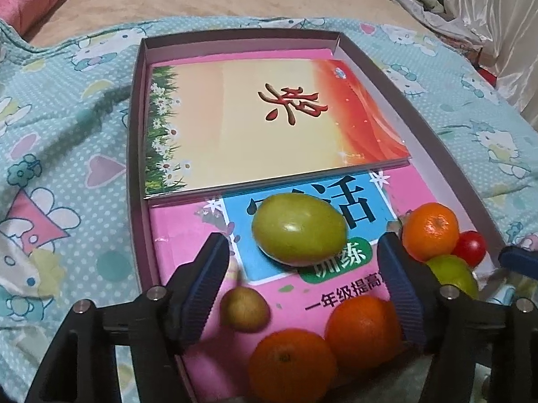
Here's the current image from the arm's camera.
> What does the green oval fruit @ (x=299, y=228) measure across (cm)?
Approx. 5 centimetres.
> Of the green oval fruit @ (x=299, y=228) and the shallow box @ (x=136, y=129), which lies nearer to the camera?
The green oval fruit.
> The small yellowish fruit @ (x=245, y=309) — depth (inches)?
Approx. 5 inches.
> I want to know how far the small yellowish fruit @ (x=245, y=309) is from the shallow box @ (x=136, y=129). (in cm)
Approx. 13 centimetres.
